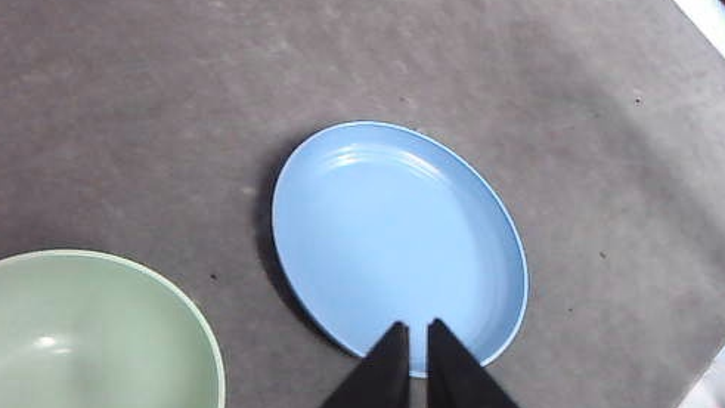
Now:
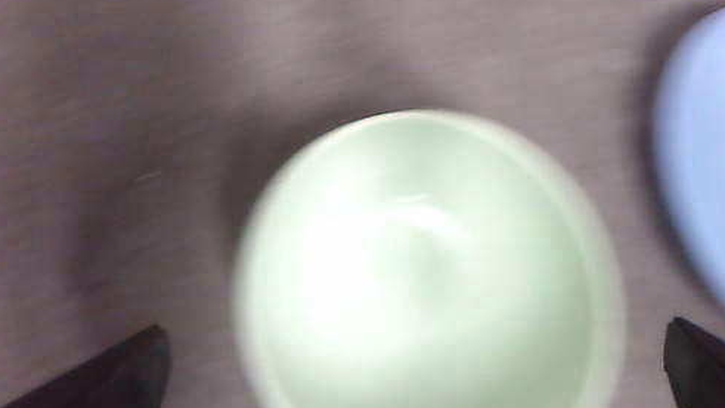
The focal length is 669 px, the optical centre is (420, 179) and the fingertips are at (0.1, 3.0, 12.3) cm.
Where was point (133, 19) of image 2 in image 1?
out of view
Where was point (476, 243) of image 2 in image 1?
[110, 355]
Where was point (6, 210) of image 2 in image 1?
out of view
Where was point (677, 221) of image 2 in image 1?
[299, 302]
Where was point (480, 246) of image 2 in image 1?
[115, 357]
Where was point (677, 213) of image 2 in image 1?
[297, 297]
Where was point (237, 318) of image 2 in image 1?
out of view
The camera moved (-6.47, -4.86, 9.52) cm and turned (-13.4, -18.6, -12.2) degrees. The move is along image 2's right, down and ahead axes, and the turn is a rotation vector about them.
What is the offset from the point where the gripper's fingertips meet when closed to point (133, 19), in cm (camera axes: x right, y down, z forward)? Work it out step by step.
Match in image 1: out of view, so can't triangulate
Estimated depth ≈ 28.8 cm
Right of the camera ≈ -12.2 cm
Down from the camera ≈ -6.8 cm
Offset = (right, down, depth) − fingertips = (-12.2, -6.8, 28.8) − (0.1, 3.0, 12.3) = (-12.3, -9.8, 16.5) cm
Between the fingers? no
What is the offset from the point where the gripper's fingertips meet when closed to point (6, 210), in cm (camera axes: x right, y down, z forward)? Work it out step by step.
Match in image 1: out of view, so can't triangulate
Estimated depth ≈ 25.5 cm
Right of the camera ≈ -15.6 cm
Down from the camera ≈ 1.2 cm
Offset = (right, down, depth) − fingertips = (-15.6, 1.2, 25.5) − (0.1, 3.0, 12.3) = (-15.7, -1.8, 13.2) cm
Between the fingers? no
